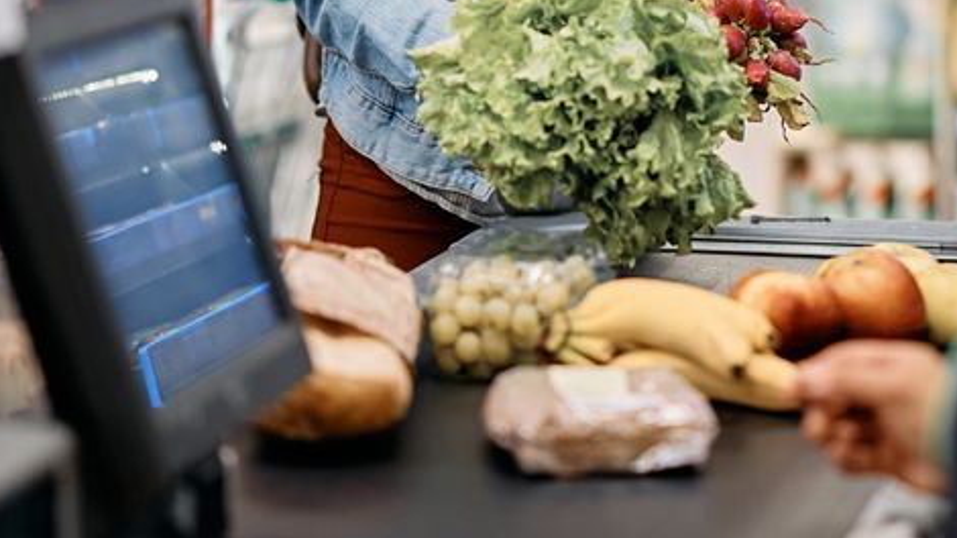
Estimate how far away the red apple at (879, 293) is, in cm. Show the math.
Opposite edges: (828, 292), (922, 292)
Physical size ~ 8.1 cm
Size in pixels = 922 - 828 = 94 px
Focal length ~ 2350 px
Distance from the camera = focal length * physical size / size in pixels = 2350 * 8.1 / 94 = 202.5 cm
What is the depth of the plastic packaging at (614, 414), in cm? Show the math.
Opposite edges: (481, 421), (718, 421)
Physical size ~ 17.1 cm
Size in pixels = 718 - 481 = 237 px
Distance from the camera = focal length * physical size / size in pixels = 2350 * 17.1 / 237 = 169.6 cm
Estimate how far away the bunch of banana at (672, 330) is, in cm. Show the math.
Opposite edges: (569, 310), (797, 379)
Physical size ~ 19.7 cm
Size in pixels = sqrt((797 - 569)**2 + (379 - 310)**2) = 238 px
Distance from the camera = focal length * physical size / size in pixels = 2350 * 19.7 / 238 = 194.5 cm
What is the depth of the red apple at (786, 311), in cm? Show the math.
Opposite edges: (755, 270), (821, 349)
Physical size ~ 8.8 cm
Size in pixels = sqrt((821 - 755)**2 + (349 - 270)**2) = 103 px
Distance from the camera = focal length * physical size / size in pixels = 2350 * 8.8 / 103 = 200.8 cm
